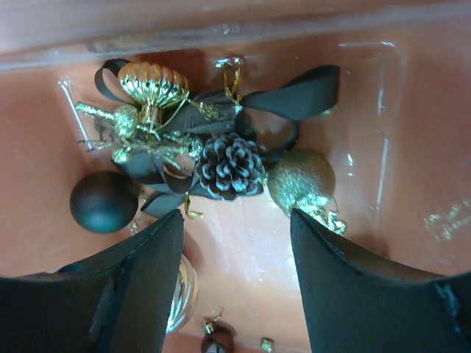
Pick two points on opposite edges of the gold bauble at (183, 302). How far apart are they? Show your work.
True span ≈ 5.0 cm
Edge pixels: (178, 329), (191, 266)
Span in the image = √((191 − 178)² + (329 − 266)²) = 64 px
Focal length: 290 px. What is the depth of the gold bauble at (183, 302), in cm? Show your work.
Depth = focal length × true span ÷ span in the image = 290 × 5.0 ÷ 64 = 22.7 cm
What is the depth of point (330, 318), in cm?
8.5
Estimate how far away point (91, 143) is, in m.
0.216
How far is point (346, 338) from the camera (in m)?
0.073
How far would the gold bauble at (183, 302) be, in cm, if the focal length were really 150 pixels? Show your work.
Depth = focal length × true span ÷ span in the image = 150 × 5.0 ÷ 64 = 11.7 cm
